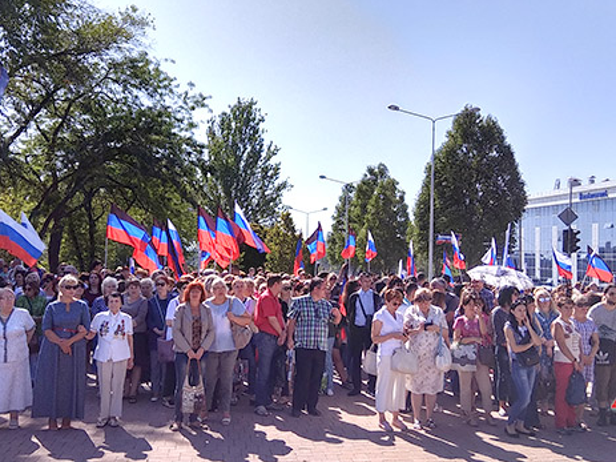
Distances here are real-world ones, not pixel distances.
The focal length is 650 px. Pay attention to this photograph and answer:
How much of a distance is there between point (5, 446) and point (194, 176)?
21.4m

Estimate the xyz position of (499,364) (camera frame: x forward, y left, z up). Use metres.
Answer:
(8.70, -2.52, -1.75)

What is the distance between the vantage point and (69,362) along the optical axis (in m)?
7.81

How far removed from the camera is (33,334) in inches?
333

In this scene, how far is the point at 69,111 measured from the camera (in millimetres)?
27359

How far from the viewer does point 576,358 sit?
27.4 feet

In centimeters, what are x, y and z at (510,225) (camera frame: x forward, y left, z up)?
(3452, -1058, 28)

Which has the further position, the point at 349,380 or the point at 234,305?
the point at 349,380

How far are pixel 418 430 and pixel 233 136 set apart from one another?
36850 millimetres

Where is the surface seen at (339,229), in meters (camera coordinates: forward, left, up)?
(58.79, -2.85, 0.12)

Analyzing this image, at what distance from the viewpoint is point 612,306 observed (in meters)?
8.86

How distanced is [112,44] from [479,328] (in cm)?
2059

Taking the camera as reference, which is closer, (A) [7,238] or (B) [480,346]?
(B) [480,346]

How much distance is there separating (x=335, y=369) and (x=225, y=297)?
448 cm

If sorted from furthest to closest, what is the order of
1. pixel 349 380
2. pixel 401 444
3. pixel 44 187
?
pixel 44 187
pixel 349 380
pixel 401 444

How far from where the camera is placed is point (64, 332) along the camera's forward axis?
777cm

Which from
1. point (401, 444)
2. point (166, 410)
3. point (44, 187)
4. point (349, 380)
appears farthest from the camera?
point (44, 187)

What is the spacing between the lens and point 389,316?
849 centimetres

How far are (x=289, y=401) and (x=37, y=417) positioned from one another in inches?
146

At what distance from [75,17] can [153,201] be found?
783 centimetres

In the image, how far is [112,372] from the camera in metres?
8.02

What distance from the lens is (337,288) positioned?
13.4 meters

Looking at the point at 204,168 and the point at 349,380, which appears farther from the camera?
the point at 204,168
